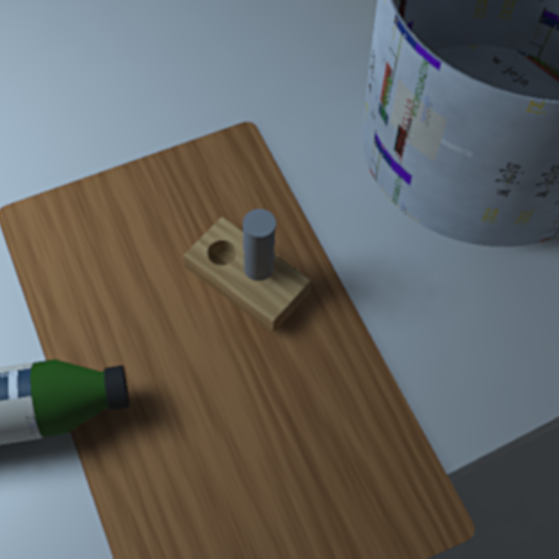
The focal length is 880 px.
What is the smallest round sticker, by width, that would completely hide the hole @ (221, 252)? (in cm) approximately 2.2 cm
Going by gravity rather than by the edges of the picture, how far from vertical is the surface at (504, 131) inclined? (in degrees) approximately 1 degree
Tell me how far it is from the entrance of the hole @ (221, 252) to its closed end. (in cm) approximately 1.6 cm
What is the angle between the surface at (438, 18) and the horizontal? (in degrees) approximately 87 degrees
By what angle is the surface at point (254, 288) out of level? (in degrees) approximately 1 degree
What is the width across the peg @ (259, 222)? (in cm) approximately 2.2 cm
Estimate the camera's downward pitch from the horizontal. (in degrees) approximately 62 degrees
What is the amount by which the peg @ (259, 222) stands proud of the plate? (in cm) approximately 6.4 cm
